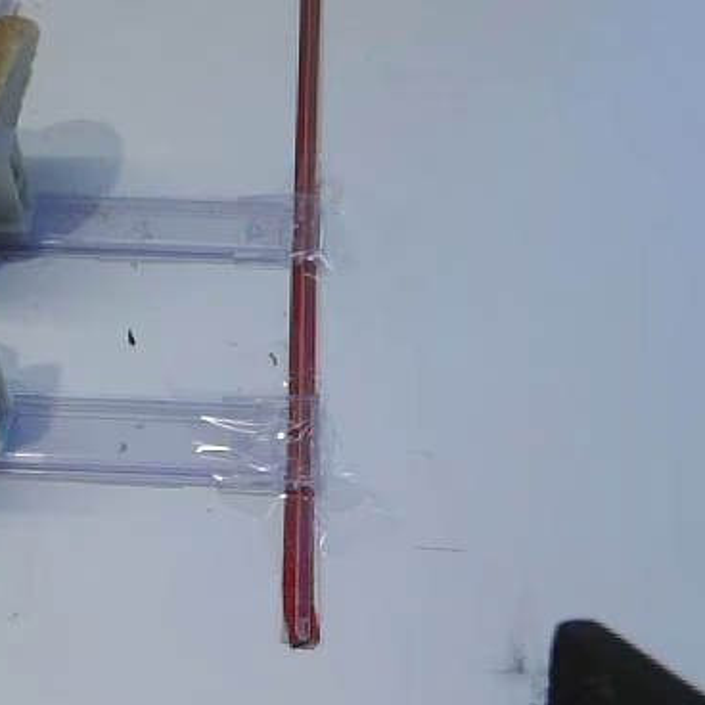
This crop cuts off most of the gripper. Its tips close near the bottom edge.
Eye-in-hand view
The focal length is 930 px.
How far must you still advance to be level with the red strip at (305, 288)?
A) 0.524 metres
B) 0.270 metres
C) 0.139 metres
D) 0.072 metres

B

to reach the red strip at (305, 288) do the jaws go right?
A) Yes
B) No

A

